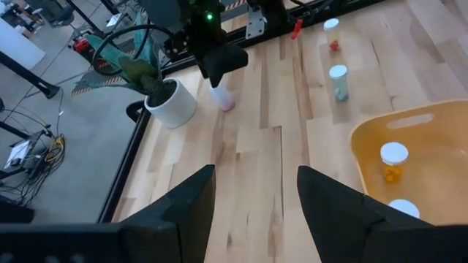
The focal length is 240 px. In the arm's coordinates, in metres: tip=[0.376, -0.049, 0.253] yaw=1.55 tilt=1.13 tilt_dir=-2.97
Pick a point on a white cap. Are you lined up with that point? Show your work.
White cap: at (393, 150)
Spot straight below the gripper: below the picture
Offset right in the picture ≈ 0.111 m
Offset up in the picture ≈ 0.103 m
Picture right, in the arm's axes = (cos(yaw), sin(yaw)) = (cos(1.55), sin(1.55)) = (0.021, 1.000)
Picture up, in the arm's axes = (-sin(yaw), cos(yaw)) = (-1.000, 0.021)
Move = offset right × picture right + offset up × picture up = 0.111 × (0.021, 1.000) + 0.103 × (-1.000, 0.021) = (-0.101, 0.113) m
New position = tip + move = (0.376, -0.049) + (-0.101, 0.113) = (0.275, 0.064) m
Distance to move = √((-0.101)² + 0.113²) = 0.152 m
Lined up (within 0.02 m)? 0.152 ≥ 0.02, so no
